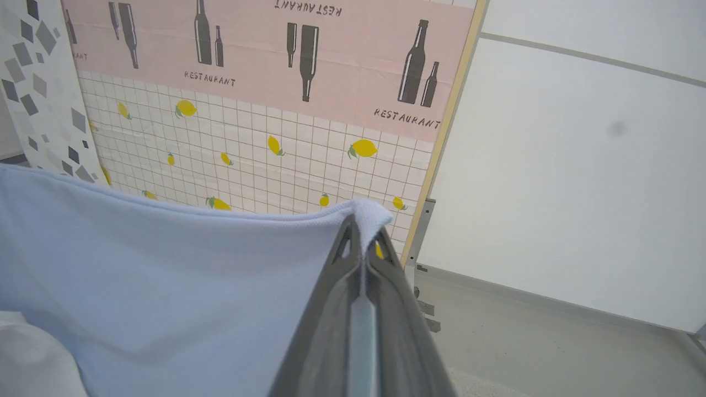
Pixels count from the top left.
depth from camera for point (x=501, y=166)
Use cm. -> That's 87.3 centimeters.
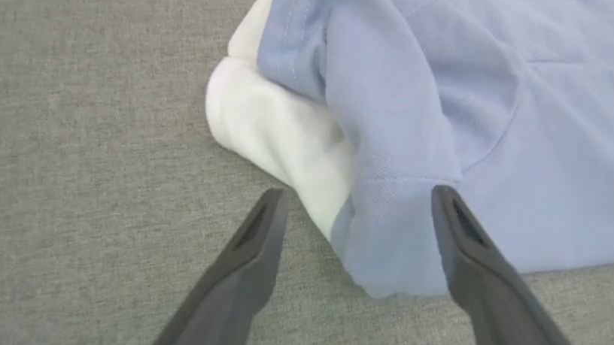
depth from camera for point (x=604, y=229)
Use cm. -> That's 15.4 centimeters.
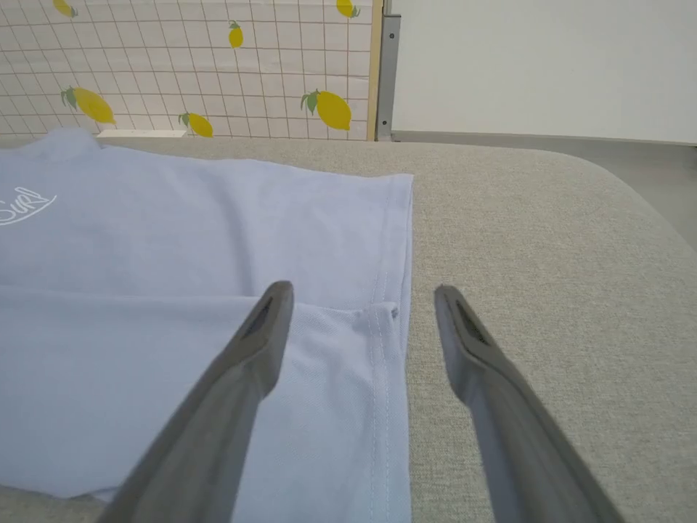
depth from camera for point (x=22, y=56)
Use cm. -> That's 78.3 centimeters.
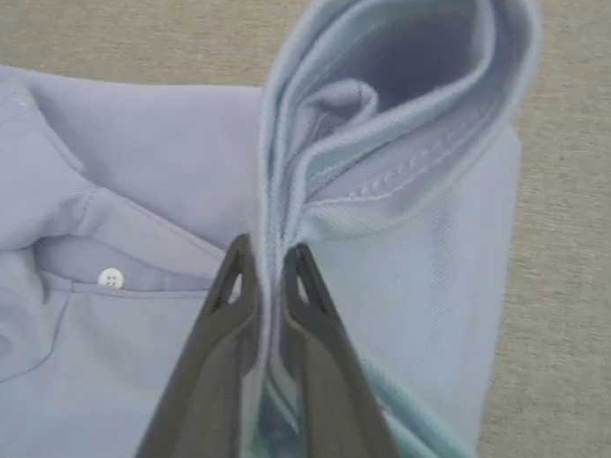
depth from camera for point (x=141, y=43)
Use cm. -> That's 21.3 centimeters.
